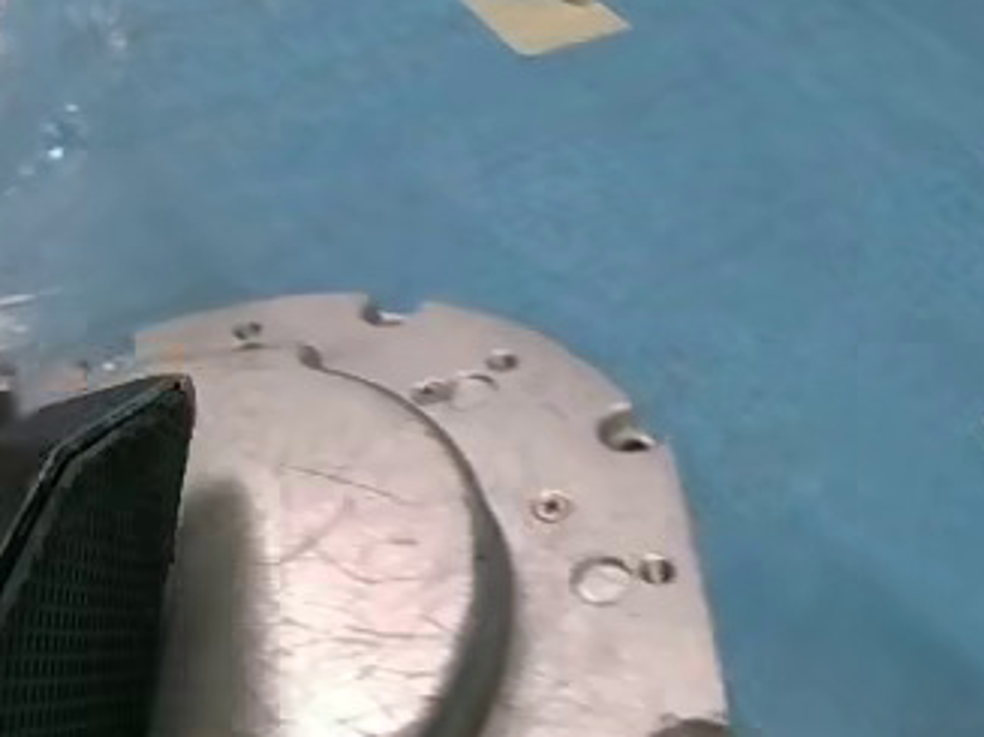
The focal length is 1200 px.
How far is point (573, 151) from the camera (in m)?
0.234
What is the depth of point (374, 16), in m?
0.272
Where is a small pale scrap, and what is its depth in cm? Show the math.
Position in the image: (537, 25)
Opposite edges: (487, 24), (626, 29)
Size in pixels = √((626 - 487)² + (29 - 24)²) = 139 px
True size ≈ 3.1 cm
Depth = focal length × true size / size in pixels = 1200 × 3.1 / 139 = 26.8 cm
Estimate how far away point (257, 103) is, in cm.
25.1
